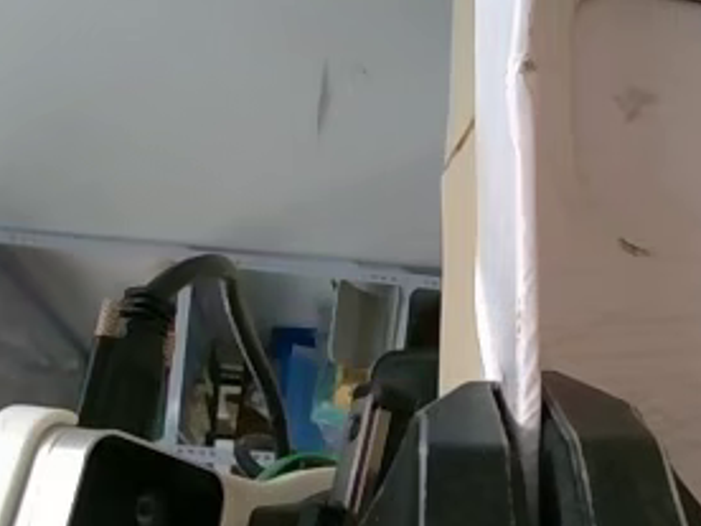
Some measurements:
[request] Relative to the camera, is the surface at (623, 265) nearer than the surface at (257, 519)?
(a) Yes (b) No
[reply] a
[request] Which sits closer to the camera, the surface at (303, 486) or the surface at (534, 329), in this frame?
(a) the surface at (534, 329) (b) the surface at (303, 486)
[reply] a
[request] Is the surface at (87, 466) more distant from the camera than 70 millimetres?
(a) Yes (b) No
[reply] a
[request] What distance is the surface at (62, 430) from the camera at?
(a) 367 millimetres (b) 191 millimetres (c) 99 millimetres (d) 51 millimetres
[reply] b
